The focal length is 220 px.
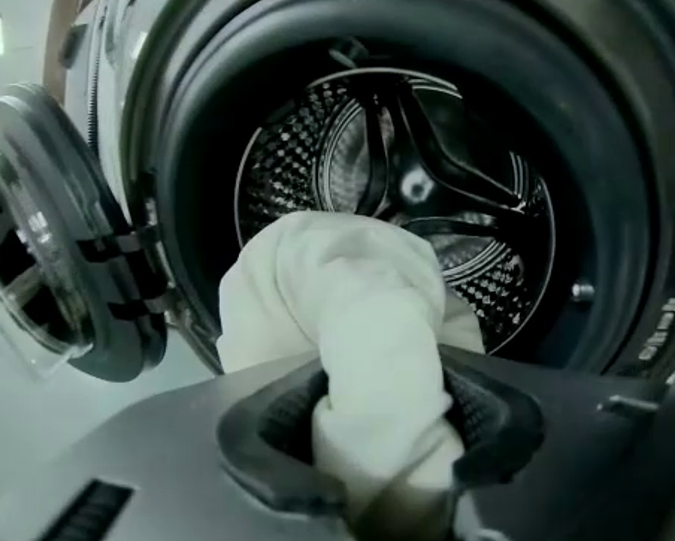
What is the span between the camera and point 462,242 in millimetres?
500

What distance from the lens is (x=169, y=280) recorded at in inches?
9.57

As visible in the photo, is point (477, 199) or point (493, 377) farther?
point (477, 199)

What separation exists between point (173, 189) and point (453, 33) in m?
0.211

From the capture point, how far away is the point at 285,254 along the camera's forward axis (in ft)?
0.372

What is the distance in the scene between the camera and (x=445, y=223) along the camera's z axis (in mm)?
491

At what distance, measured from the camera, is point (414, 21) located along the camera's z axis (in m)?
0.046

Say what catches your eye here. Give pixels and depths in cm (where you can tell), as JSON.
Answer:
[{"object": "bunched white cloth", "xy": [339, 308]}, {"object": "steel drum", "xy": [400, 166], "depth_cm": 47.8}]

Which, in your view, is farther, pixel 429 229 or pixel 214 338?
pixel 429 229

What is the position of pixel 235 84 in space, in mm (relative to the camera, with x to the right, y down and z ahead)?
(-61, -99, 96)

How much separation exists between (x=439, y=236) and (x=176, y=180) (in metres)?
0.524

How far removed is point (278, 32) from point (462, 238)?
0.545 m

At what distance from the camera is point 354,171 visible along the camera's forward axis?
20.88 inches

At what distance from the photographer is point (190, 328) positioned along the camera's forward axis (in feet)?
0.953

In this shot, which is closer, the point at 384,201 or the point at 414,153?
the point at 414,153

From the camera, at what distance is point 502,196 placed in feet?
1.307

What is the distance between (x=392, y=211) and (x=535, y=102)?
0.513 m

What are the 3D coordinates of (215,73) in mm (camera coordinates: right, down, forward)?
(-72, -102, 89)
